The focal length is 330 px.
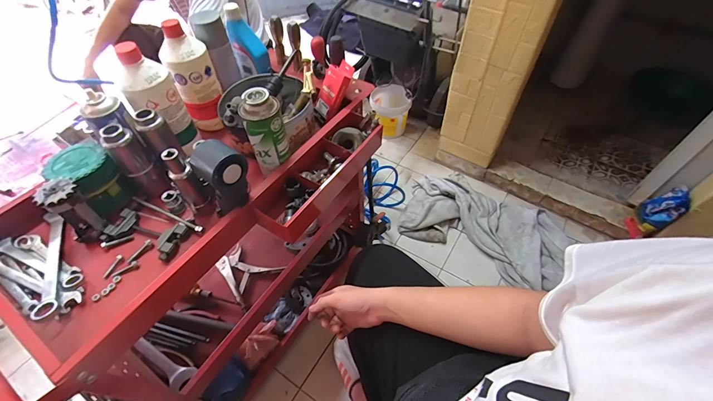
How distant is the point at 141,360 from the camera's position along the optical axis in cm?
68.8

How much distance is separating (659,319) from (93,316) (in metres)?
0.67

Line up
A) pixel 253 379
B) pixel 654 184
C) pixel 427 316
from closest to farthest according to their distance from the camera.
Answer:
1. pixel 427 316
2. pixel 253 379
3. pixel 654 184

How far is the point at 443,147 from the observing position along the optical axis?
1554 millimetres

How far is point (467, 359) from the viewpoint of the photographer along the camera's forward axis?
0.49 metres

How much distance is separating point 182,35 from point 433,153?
126.2 centimetres

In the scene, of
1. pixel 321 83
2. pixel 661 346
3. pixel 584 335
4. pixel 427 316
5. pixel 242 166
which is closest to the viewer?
pixel 661 346

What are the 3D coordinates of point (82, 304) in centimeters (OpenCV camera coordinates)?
(-41.8, 15.9, 49.7)

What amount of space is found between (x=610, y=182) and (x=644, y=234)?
1.291 ft

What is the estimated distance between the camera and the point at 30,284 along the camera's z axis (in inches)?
20.24

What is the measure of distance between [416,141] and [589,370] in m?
1.58

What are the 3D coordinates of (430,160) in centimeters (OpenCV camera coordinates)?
(37.7, -20.2, 165.1)

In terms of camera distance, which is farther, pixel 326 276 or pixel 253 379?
pixel 326 276

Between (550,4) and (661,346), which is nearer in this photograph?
(661,346)

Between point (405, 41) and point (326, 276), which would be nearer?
point (326, 276)

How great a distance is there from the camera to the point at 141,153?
57.8 centimetres

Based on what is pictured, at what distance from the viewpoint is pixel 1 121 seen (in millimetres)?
1676

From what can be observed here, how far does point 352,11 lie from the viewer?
132.1cm

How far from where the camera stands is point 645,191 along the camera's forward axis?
132.9 cm

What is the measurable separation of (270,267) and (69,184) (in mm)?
477

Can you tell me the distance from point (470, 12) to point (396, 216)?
79.4cm

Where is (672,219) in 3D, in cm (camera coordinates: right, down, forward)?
(114.8, 6.8, 118.5)

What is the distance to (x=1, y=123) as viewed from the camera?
1667mm
